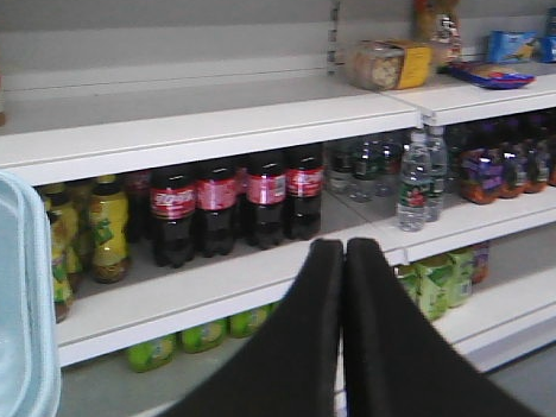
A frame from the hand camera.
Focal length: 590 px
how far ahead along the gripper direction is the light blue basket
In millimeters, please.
Approx. 177 mm.
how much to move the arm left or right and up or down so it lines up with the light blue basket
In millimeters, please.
192 mm to the left, 177 mm down.
